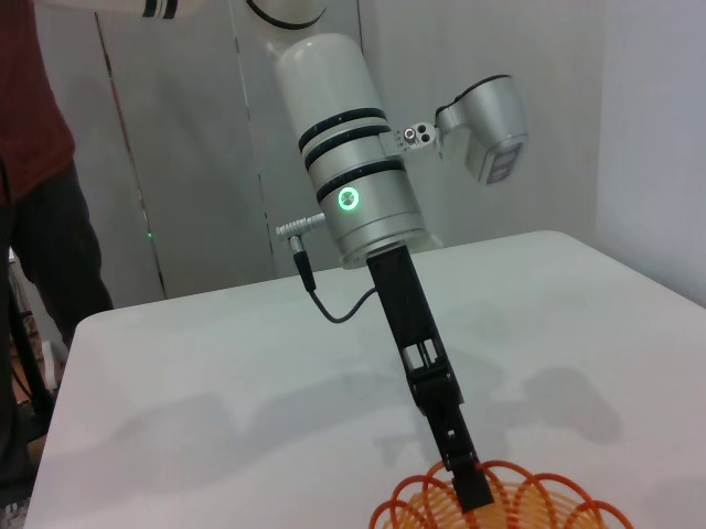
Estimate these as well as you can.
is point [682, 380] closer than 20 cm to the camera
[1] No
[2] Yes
[1]
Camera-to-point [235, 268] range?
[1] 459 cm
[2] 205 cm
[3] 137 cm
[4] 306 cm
[2]
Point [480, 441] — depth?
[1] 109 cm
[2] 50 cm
[2]
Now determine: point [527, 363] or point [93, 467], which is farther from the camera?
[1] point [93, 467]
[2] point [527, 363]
[2]
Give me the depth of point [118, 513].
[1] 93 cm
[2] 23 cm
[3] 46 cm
[3]
